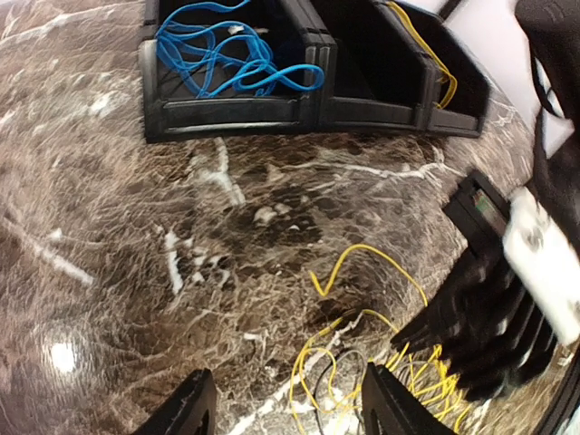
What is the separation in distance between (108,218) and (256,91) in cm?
13.7

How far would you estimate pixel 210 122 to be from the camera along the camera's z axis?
0.194m

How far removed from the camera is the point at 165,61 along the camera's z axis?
0.713 feet

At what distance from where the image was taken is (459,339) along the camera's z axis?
13.3 centimetres

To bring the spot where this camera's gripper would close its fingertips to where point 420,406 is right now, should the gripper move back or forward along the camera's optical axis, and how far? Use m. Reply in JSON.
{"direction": "back", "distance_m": 0.030}

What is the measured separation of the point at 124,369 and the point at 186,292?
0.200 ft

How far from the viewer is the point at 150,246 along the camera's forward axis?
0.599 feet

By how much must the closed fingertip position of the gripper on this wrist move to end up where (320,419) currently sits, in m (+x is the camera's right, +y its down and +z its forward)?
(0.022, 0.074, 0.078)

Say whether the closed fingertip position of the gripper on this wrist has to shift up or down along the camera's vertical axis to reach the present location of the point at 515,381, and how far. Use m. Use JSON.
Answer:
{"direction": "down", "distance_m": 0.024}

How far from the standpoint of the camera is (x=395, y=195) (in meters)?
0.265

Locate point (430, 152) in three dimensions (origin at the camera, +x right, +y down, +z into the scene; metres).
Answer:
(0.161, -0.072, 0.309)

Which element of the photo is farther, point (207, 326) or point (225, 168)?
point (225, 168)

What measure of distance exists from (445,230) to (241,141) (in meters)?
0.203

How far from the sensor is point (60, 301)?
0.150 metres

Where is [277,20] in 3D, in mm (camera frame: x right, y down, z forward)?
(-4, -164, 222)

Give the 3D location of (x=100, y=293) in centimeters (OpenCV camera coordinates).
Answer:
(-10.9, 4.5, 16.1)

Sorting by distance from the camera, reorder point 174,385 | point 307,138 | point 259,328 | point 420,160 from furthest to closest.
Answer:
point 420,160, point 307,138, point 259,328, point 174,385

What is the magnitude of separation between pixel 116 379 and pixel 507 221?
0.716 feet

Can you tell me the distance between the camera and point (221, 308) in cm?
18.2

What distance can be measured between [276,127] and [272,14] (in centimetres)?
11.2

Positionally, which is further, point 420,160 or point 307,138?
point 420,160

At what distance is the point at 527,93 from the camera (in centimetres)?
51.1

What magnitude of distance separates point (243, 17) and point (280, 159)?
16.6 centimetres

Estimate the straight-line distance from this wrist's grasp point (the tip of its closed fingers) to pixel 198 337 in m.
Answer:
0.095

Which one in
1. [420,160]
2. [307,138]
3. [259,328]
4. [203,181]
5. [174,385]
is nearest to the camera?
[174,385]

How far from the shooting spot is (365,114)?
0.238 meters
